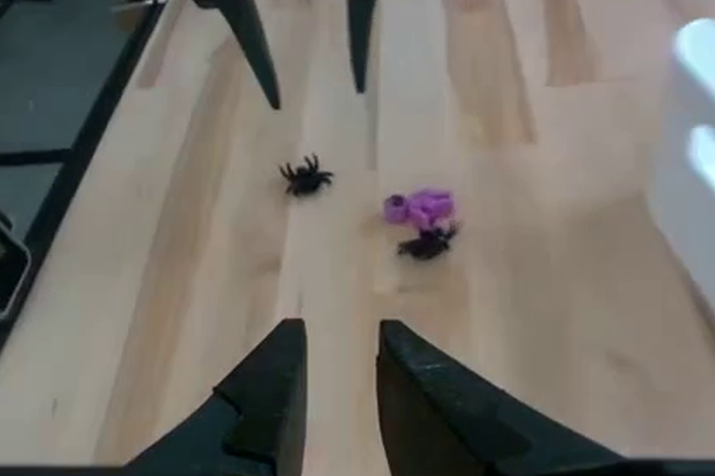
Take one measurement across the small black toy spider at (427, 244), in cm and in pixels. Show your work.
Real size ≈ 2.5 cm
Edge pixels: (398, 251), (450, 239)
Size in pixels = √((450 − 398)² + (251 − 239)²) = 53 px
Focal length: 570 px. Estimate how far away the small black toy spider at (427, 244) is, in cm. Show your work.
Distance = focal length × real size ÷ size in pixels = 570 × 2.5 ÷ 53 = 26.9 cm
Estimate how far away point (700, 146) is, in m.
0.204
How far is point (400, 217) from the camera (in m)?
0.281
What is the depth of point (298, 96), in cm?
36.8
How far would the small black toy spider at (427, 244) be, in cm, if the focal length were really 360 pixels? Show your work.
Distance = focal length × real size ÷ size in pixels = 360 × 2.5 ÷ 53 = 17.0 cm
